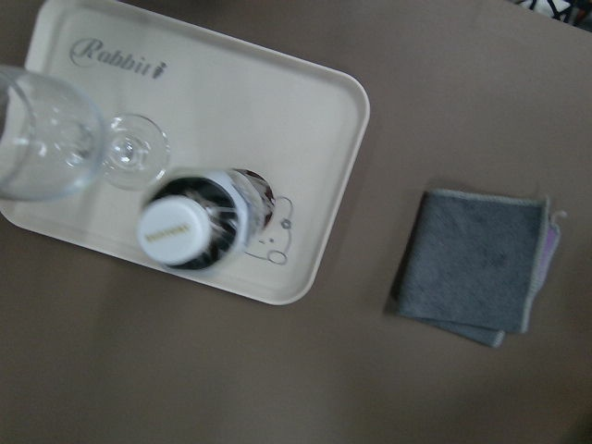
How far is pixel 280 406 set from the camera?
16.62 inches

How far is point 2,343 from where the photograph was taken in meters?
0.42

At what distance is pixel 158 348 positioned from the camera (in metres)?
0.42

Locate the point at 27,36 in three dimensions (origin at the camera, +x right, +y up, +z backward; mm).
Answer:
(-246, 168, -388)

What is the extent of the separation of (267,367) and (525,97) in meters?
0.35

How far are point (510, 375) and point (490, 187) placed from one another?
185mm

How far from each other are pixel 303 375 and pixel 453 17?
0.36 metres

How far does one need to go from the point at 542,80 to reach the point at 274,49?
0.25m

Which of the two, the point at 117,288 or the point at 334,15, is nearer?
the point at 334,15

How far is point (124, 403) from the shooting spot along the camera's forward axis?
1.387ft

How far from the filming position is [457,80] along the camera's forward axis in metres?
0.39

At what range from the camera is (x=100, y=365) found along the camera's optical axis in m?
0.42

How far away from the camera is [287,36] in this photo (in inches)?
15.18

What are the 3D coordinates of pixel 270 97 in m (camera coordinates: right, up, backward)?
(-0.024, 0.112, -0.391)

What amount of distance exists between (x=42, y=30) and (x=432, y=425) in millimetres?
524

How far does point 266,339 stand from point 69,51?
32.3cm

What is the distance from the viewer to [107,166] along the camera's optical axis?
39.7cm

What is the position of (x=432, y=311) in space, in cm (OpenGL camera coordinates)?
(12.5, -8.3, -39.4)

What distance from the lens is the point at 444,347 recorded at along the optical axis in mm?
414
